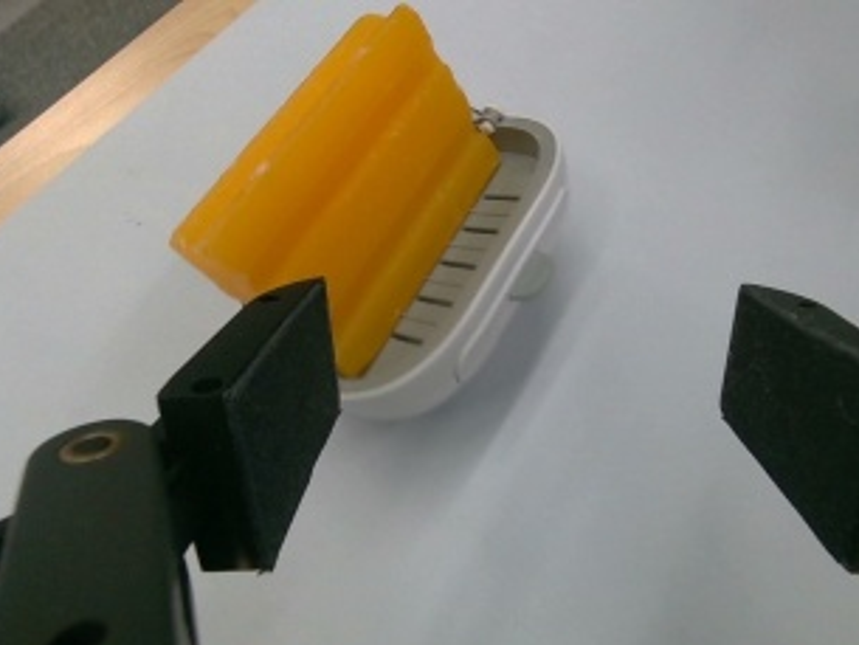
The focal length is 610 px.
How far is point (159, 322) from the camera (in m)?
0.258
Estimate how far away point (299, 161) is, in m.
0.185
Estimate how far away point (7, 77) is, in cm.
136.4
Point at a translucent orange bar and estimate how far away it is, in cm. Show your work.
Position in the image: (339, 204)
Opposite edges: (276, 115), (440, 253)
Apparent size = √((440 − 276)² + (253 − 115)²) = 214 px
Actual size ≈ 6.9 cm
Distance from the camera = focal length × actual size / apparent size = 610 × 6.9 / 214 = 19.7 cm
